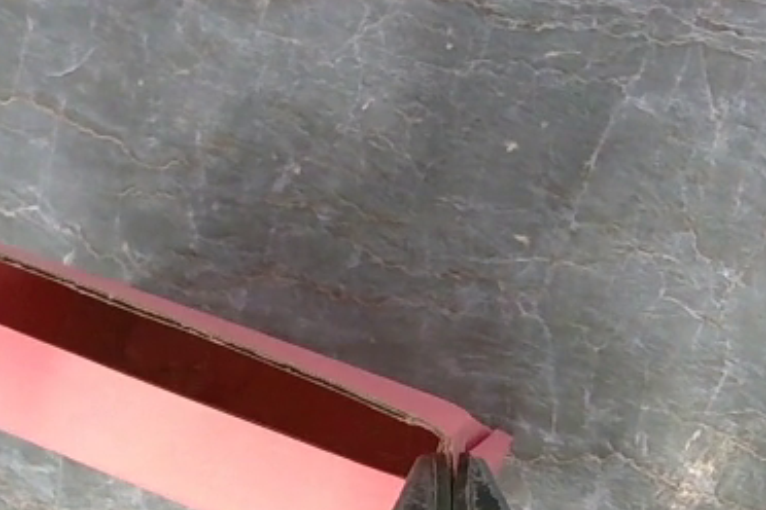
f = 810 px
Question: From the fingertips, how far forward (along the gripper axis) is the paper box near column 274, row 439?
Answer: Approx. 0.012 m.

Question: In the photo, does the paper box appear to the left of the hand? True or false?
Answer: True.

